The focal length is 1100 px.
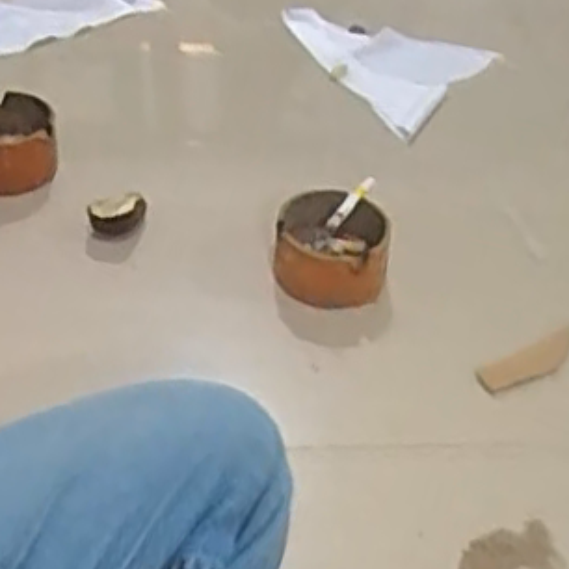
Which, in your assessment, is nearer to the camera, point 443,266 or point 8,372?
point 8,372

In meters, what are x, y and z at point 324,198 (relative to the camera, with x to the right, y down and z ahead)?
(0.030, -0.066, 0.834)

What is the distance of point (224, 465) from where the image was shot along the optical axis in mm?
523

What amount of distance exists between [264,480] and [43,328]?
0.297 meters

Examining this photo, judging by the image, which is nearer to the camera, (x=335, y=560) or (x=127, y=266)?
(x=335, y=560)

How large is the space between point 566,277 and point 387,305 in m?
0.154

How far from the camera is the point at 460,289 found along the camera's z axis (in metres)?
0.874

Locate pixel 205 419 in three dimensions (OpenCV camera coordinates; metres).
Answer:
(-0.039, 0.065, 0.542)

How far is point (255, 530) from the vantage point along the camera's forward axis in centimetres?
52.7

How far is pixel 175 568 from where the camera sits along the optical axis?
494 mm

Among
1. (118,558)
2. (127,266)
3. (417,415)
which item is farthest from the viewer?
(127,266)

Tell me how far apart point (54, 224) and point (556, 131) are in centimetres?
46.2

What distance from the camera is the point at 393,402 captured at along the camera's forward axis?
0.749m

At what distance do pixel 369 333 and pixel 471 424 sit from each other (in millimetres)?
103

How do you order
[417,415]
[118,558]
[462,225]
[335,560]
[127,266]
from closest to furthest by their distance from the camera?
[118,558] < [335,560] < [417,415] < [127,266] < [462,225]

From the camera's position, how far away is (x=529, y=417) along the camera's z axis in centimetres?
73.8

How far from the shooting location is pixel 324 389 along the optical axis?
2.494 ft

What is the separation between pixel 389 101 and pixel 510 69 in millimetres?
148

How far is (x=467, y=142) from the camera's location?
1053 millimetres

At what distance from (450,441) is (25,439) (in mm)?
306

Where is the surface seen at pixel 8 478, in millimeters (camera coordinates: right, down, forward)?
(-125, 87, 498)

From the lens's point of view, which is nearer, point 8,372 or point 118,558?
point 118,558

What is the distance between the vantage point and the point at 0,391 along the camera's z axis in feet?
2.386
